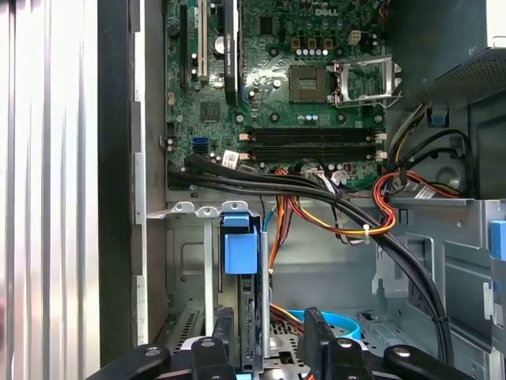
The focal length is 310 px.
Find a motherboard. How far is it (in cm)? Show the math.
Pixel: (300, 102)
Opposite edges: (166, 93), (371, 93)
Span in the image = 371 - 166 = 205 px
True span ~ 23.0 cm
Distance = focal length * true span / span in the image = 310 * 23.0 / 205 = 34.8 cm
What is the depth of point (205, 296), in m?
0.21
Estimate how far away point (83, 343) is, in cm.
35.4
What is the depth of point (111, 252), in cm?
18.7
